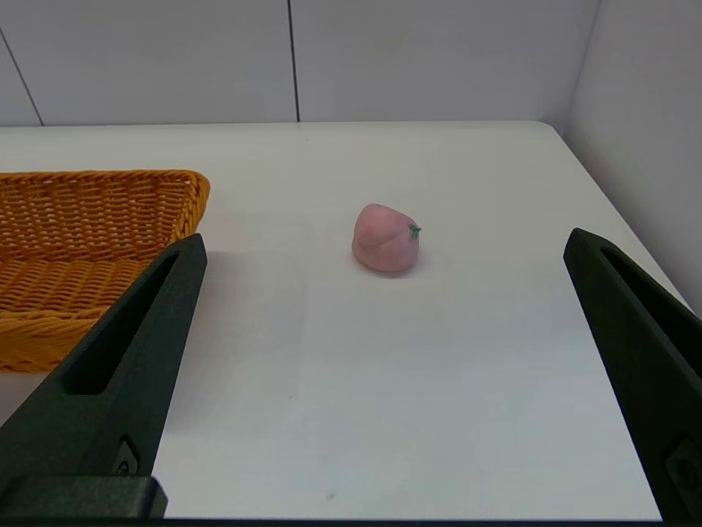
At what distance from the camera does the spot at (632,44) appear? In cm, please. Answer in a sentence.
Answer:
Relative to the camera, the spot at (632,44) sits at a depth of 49.7 centimeters.
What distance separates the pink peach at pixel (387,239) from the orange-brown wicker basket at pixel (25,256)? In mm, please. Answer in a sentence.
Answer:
The orange-brown wicker basket at pixel (25,256) lies at a distance from the pink peach at pixel (387,239) of about 323 millimeters.
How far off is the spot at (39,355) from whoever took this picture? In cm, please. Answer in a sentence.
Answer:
The spot at (39,355) has a depth from the camera of 29.7 centimeters.
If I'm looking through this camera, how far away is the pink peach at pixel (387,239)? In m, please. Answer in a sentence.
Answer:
From where the picture was taken, the pink peach at pixel (387,239) is about 0.376 meters away.
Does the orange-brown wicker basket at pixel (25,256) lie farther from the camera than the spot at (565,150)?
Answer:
no
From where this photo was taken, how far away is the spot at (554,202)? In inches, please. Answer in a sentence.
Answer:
The camera is separated from the spot at (554,202) by 19.0 inches.
